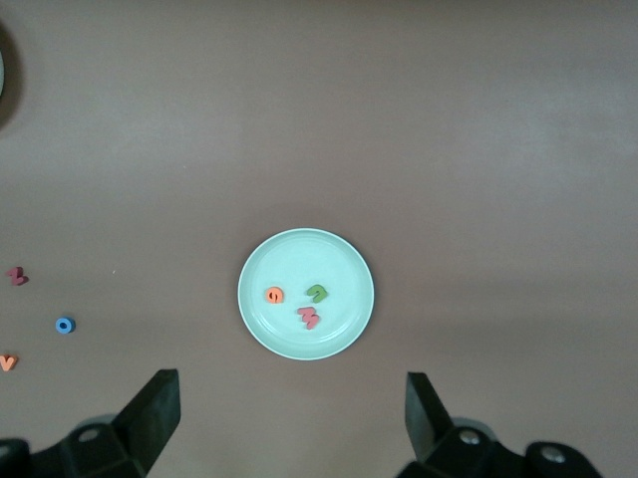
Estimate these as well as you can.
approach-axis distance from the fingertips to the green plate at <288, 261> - 41.2 cm
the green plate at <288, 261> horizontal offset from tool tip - 3.4 cm left
